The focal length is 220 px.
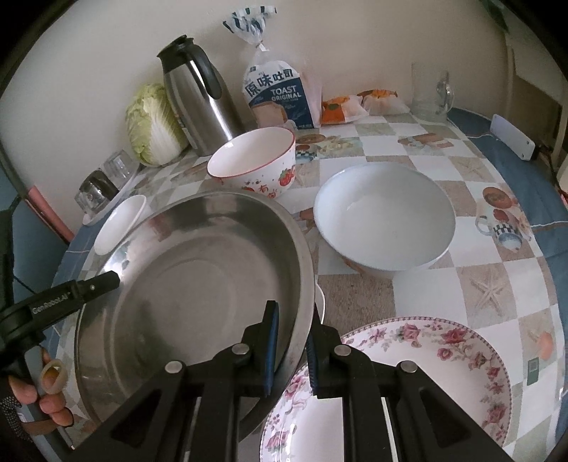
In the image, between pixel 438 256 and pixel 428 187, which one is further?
pixel 428 187

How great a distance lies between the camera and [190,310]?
0.525 ft

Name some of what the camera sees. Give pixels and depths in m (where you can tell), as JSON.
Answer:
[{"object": "small white dish", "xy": [321, 302]}, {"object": "strawberry-print bowl", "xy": [256, 162]}, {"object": "round white bowl", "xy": [385, 222], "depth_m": 0.178}, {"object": "floral plate", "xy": [452, 379], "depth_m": 0.105}, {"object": "glass mug", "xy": [431, 92]}]

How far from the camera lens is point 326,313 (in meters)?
0.17

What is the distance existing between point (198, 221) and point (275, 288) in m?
0.11

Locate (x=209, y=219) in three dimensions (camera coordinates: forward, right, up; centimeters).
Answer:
(20.0, -7.5, 3.0)

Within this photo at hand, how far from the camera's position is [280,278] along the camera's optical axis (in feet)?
0.49

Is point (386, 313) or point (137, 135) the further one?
point (137, 135)

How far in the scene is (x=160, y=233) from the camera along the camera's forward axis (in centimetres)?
20.5

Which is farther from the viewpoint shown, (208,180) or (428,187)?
(208,180)

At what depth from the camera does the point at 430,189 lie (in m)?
0.15

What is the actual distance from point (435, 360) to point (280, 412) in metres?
0.12

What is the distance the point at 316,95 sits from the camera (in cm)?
32.4

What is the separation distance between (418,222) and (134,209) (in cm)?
38.1

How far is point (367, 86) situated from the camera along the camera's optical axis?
0.36 meters

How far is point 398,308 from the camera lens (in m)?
0.16

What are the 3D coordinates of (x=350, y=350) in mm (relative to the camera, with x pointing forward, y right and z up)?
(74, 24, -38)

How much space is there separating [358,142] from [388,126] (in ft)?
0.29
